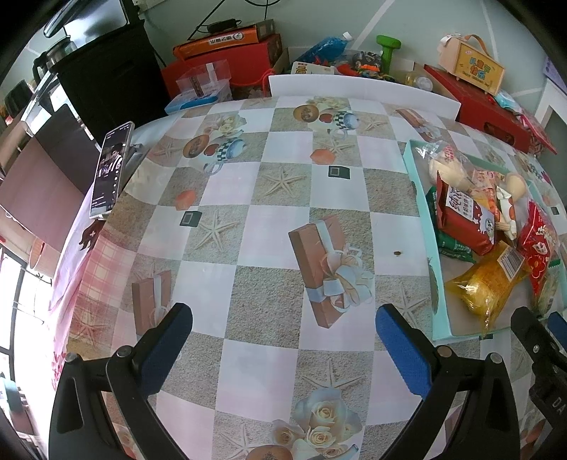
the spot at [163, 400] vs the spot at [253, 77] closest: The spot at [163, 400]
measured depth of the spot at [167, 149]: 11 in
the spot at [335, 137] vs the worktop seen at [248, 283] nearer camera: The worktop seen at [248, 283]
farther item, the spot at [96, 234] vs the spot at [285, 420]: The spot at [96, 234]
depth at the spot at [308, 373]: 6 in
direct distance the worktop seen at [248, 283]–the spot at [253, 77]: 19 in
